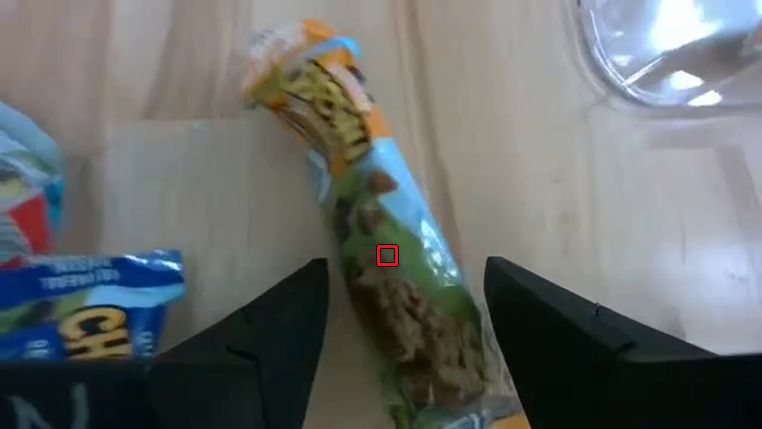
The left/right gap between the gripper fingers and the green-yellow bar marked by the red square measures 0.3 in left.
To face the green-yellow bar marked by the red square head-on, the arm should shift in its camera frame up.
